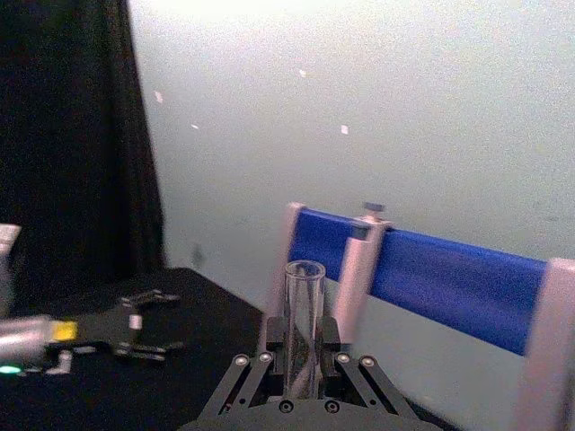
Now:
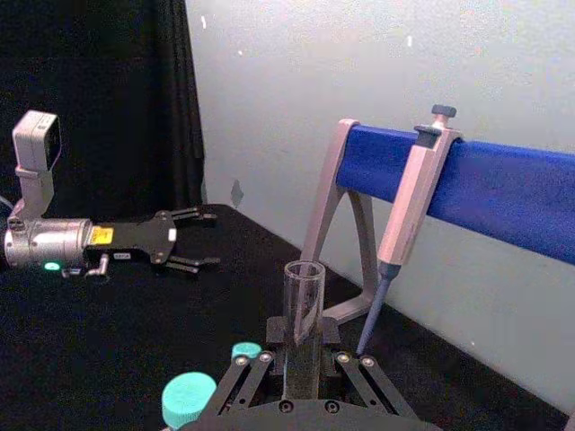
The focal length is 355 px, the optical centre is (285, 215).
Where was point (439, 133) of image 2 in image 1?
[371, 227]
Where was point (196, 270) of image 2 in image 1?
[162, 358]
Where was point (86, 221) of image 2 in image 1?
[47, 318]
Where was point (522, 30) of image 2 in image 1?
[432, 127]
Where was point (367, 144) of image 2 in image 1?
[314, 226]
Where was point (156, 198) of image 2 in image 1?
[115, 267]
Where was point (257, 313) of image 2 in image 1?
hidden
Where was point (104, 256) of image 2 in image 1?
[65, 352]
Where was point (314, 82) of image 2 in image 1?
[264, 158]
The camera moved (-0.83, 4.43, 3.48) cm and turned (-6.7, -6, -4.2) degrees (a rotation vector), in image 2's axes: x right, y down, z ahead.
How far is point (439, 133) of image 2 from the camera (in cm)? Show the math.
Match in image 1: (371, 227)
Lens distortion: small
With the camera's turn undone = (371, 227) rotated by (6.7, 6, 4.2) degrees = (412, 193)
Shift in y = 193 - 133 = 60 px
Pixels from centre = 193 - 215 = -22 px
Depth = (focal length * move down - pixels from centre * move ahead) / shift = (355 * 4.43 - (-22) * 3.48) / 60 = (1572.65 - (-76.56)) / 60 = 1649.21 / 60 = 27.5 cm
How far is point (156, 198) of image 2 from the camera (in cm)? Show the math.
Match in image 1: (115, 267)
Lens distortion: small
With the camera's turn undone = (115, 267) rotated by (6.7, 6, 4.2) degrees = (158, 213)
Shift in y = 213 - 198 = 15 px
Pixels from centre = 213 - 215 = -2 px
Depth = (focal length * move down - pixels from centre * move ahead) / shift = (355 * 4.43 - (-2) * 3.48) / 15 = (1572.65 - (-6.96)) / 15 = 1579.61 / 15 = 105.3 cm
